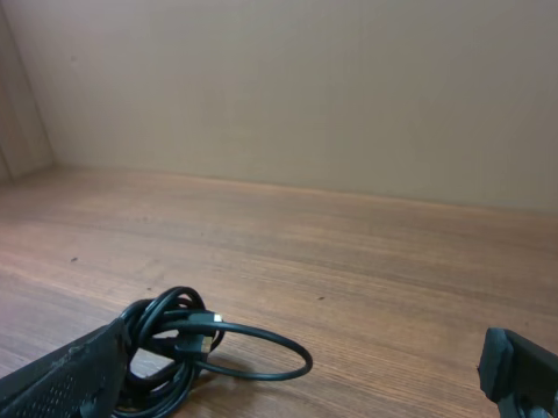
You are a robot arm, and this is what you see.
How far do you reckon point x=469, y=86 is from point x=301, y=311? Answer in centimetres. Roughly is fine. 39
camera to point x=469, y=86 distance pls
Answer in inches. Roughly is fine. 20
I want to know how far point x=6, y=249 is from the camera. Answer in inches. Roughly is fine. 23
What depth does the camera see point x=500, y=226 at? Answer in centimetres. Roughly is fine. 50
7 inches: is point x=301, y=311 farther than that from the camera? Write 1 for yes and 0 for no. 1
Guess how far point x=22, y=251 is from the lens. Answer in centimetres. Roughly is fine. 58
